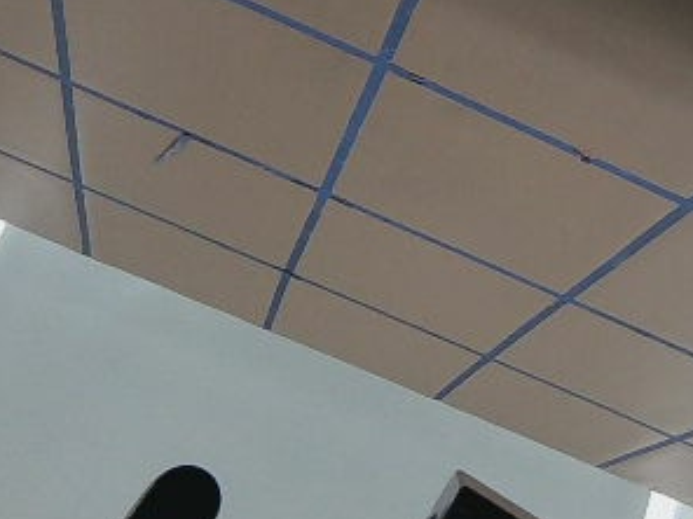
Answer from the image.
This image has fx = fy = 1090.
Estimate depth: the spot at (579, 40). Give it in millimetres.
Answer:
Approximately 635 mm.
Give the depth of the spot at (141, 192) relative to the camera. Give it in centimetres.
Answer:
That's 112.8 cm.
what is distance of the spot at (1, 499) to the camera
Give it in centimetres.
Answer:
Estimated at 223.3 cm.
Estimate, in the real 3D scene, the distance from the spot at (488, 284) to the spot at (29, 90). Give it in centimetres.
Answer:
roughly 44.7 cm
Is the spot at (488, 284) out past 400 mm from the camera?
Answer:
Yes.
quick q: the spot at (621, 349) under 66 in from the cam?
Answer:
Yes.
